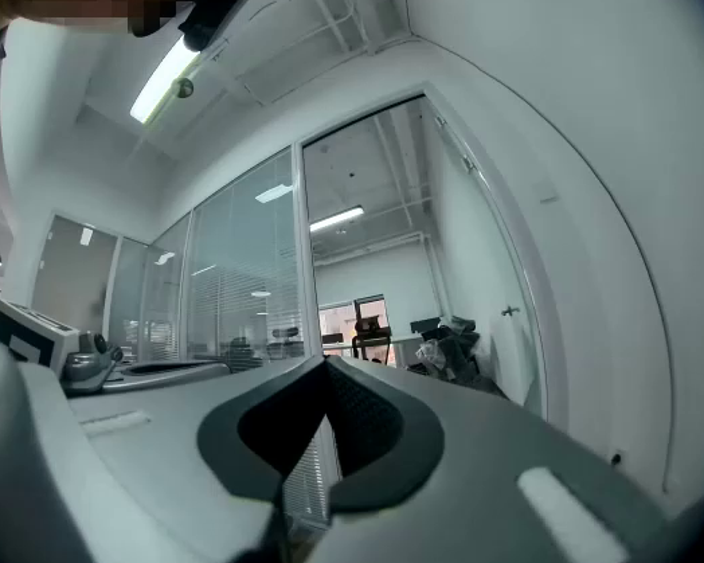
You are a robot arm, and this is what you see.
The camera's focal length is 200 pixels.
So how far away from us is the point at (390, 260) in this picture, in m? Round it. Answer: About 5.0 m
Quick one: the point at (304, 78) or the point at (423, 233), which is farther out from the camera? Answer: The point at (423, 233)
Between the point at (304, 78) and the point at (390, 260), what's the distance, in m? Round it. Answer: About 4.1 m
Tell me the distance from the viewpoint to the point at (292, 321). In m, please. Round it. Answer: About 1.1 m
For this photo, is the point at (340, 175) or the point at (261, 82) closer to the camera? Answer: The point at (261, 82)
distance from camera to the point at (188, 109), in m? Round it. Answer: About 1.6 m
